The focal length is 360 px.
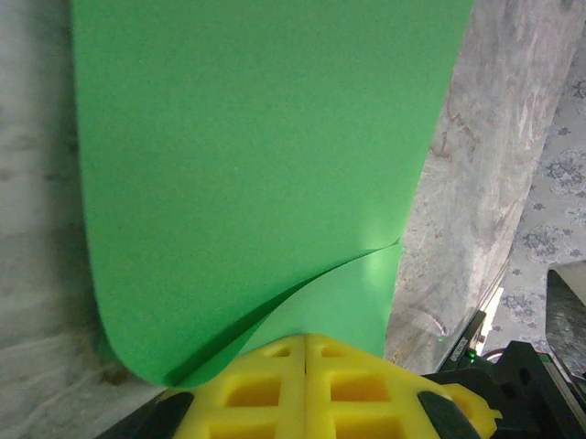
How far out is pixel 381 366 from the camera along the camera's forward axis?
0.234ft

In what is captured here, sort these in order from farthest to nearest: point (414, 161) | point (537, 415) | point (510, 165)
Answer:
point (510, 165), point (537, 415), point (414, 161)

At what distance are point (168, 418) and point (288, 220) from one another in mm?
42

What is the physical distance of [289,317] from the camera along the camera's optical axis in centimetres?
8.7

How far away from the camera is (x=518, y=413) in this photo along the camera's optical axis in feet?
0.46

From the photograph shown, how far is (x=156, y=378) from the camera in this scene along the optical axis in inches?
2.44

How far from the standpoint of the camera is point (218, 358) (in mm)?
71

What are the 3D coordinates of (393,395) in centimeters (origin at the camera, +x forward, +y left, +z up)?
(6.2, -1.7, -3.1)

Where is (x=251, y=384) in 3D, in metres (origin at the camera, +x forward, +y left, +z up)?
(0.071, 0.009, -0.033)

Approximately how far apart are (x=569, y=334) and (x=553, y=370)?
43 millimetres

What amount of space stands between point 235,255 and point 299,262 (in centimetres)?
2.1

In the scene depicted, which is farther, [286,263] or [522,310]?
[522,310]

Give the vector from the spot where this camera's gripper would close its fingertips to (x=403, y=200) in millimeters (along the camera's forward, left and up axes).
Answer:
(27, -34, 41)

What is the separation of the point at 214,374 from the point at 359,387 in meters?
0.03

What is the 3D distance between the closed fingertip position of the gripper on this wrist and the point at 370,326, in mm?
40

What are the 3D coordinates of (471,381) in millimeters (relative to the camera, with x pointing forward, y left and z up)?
(151, -74, -69)

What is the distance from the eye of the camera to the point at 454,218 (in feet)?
0.64

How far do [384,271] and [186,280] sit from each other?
0.08 metres

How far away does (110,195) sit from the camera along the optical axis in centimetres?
4.6

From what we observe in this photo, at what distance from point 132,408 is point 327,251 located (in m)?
0.05

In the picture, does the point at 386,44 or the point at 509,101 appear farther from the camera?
the point at 509,101

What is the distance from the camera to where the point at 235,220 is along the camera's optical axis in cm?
6.6

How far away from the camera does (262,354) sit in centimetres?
7.8

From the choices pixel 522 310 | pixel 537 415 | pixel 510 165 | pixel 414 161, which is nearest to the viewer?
pixel 414 161

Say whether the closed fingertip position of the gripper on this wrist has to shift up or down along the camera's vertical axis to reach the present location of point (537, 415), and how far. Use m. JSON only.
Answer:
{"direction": "down", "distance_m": 0.041}

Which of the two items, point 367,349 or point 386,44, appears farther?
point 367,349

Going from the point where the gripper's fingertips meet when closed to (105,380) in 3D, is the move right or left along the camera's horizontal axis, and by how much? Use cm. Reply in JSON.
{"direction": "left", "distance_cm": 3.0}
